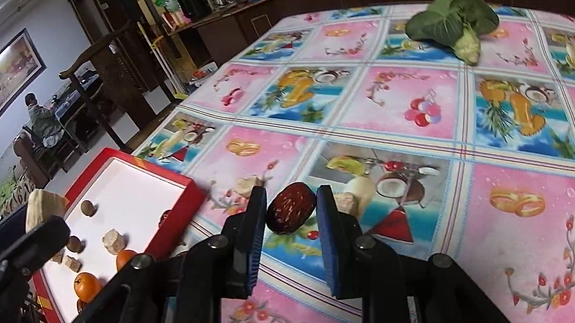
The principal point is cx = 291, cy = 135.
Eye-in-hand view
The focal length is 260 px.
What would the coordinates of the dark wrinkled date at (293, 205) be in the camera's reference frame (x right, y down, z forward), in inches?
(0.1, 1.4, 4.4)
